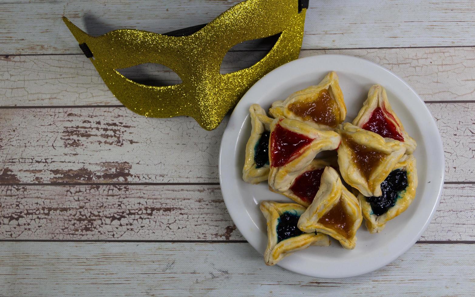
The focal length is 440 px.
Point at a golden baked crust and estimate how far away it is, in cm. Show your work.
Pixel: (325, 208)
Endpoints: (325, 168), (344, 247)
Apparent size = √((344 − 325)² + (247 − 168)²) = 81 px
Physical size ≈ 6.0 cm
Depth = focal length × physical size ÷ apparent size = 440 × 6.0 ÷ 81 = 32.6 cm
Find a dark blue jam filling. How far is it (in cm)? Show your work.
Pixel: (389, 192)
Endpoints: (373, 213), (404, 171)
Apparent size = √((404 − 373)² + (213 − 171)²) = 52 px
Physical size ≈ 3.9 cm
Depth = focal length × physical size ÷ apparent size = 440 × 3.9 ÷ 52 = 33.0 cm
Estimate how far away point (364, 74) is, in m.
0.341
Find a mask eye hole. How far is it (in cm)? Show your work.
Pixel: (151, 75)
Endpoints: (115, 69), (181, 78)
Apparent size = √((181 − 115)² + (78 − 69)²) = 67 px
Physical size ≈ 5.8 cm
Depth = focal length × physical size ÷ apparent size = 440 × 5.8 ÷ 67 = 38.1 cm
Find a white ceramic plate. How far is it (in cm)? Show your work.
Pixel: (354, 100)
Endpoints: (260, 79), (405, 250)
Apparent size = √((405 − 260)² + (250 − 79)²) = 224 px
Physical size ≈ 17.5 cm
Depth = focal length × physical size ÷ apparent size = 440 × 17.5 ÷ 224 = 34.4 cm
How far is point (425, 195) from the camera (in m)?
0.337
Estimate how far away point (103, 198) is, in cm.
38.5
